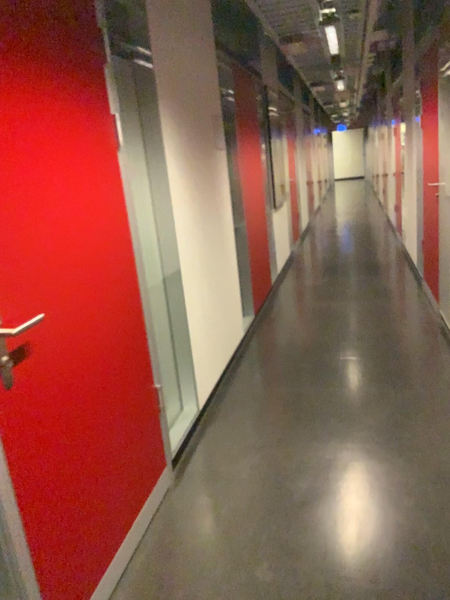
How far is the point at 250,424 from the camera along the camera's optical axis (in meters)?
2.78

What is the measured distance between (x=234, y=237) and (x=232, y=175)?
0.49 m

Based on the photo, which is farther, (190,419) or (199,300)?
(199,300)

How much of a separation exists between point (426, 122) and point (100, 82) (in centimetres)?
337

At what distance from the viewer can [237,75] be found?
404 cm

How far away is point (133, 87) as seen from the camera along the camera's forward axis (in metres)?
2.33

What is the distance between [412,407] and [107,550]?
174 centimetres

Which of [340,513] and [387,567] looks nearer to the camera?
[387,567]

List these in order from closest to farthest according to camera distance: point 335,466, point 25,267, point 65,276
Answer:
point 25,267
point 65,276
point 335,466

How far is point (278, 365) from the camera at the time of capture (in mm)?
3504

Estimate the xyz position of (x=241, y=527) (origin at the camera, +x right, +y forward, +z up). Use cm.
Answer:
(7, 200, -93)

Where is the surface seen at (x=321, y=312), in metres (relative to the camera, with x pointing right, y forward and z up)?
(0.86, 4.49, -0.16)

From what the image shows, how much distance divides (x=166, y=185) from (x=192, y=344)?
864mm

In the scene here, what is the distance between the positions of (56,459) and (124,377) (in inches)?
20.1

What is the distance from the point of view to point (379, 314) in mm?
4301

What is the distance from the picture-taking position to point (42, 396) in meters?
1.42

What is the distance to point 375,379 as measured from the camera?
3121 millimetres

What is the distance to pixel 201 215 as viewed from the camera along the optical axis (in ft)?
10.1

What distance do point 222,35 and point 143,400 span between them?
2869 mm

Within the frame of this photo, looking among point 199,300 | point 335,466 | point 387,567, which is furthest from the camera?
point 199,300

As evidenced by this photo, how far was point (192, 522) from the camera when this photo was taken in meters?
2.06

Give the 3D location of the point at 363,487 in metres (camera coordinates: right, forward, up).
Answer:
(0.60, 2.16, -0.83)

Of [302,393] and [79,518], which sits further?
[302,393]
